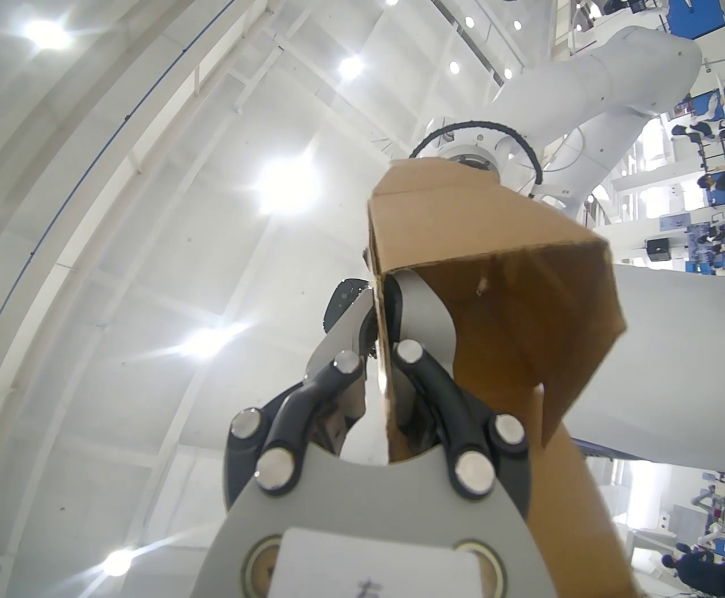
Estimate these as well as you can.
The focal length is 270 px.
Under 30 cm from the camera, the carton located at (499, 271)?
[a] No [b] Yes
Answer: [b] Yes
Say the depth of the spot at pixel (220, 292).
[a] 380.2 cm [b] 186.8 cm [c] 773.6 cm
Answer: [a] 380.2 cm
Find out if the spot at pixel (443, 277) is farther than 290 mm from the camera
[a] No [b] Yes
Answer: [a] No
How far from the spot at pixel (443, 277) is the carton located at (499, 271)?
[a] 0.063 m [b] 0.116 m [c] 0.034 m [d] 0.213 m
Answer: [c] 0.034 m
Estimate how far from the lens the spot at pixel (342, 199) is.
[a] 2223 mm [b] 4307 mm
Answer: [b] 4307 mm
